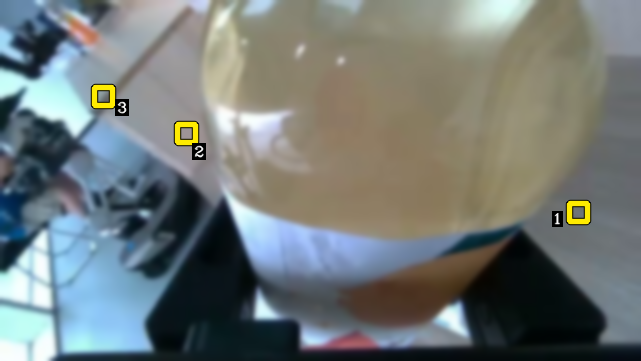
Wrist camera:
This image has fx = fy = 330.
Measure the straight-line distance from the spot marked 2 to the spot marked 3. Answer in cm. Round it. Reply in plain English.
From the spot marked 2 to the spot marked 3 it is 19 cm.
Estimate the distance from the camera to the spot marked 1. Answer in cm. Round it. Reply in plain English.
From the lens, the spot marked 1 is about 35 cm away.
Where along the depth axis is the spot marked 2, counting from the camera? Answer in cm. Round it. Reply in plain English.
The depth of the spot marked 2 is 81 cm.
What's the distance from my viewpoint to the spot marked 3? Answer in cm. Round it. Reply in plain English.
The estimated depth of the spot marked 3 from the camera is 68 cm.
